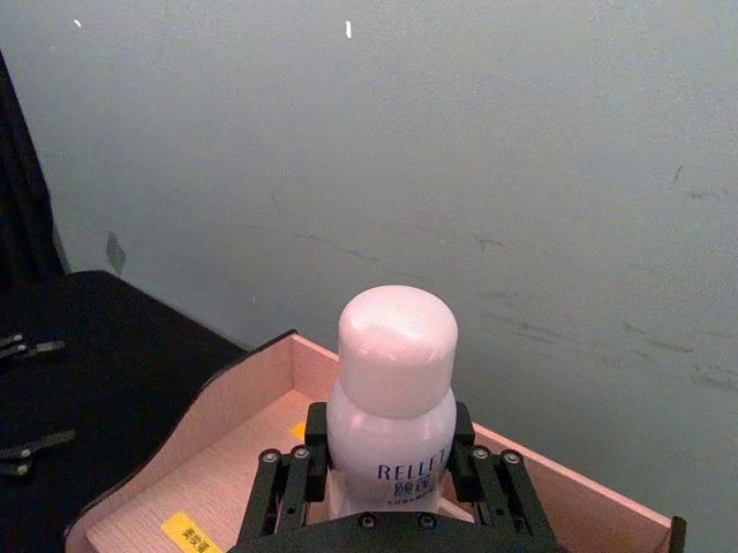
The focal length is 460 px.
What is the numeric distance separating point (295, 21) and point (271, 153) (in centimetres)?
12.0

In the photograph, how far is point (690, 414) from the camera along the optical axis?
0.962 ft

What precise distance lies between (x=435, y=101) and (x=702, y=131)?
0.163 m

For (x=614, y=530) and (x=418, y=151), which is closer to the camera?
(x=614, y=530)

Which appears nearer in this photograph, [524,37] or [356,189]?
[524,37]

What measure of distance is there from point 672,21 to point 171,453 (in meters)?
0.389

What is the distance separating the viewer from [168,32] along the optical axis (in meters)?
0.474

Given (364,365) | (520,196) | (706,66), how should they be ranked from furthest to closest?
1. (520,196)
2. (706,66)
3. (364,365)

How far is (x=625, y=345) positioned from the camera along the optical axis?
0.303 meters

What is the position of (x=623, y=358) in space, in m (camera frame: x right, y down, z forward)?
(0.175, 0.056, 0.307)

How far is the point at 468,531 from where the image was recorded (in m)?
0.100

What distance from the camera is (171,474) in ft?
1.001

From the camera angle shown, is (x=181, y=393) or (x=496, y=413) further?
(x=181, y=393)

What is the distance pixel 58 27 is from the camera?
60.6 cm

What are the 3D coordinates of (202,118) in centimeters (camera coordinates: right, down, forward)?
(-17.7, -17.2, 48.9)

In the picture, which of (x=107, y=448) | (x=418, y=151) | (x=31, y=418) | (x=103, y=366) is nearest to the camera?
(x=418, y=151)

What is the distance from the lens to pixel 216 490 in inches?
11.61

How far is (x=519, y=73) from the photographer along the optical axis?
0.285 metres

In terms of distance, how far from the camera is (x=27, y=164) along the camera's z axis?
78.4 centimetres

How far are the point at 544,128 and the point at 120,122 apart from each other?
54.6cm

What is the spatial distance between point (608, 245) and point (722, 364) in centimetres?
9.7

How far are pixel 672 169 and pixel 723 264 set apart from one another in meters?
0.061

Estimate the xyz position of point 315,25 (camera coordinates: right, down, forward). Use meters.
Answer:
(-0.041, -0.203, 0.364)
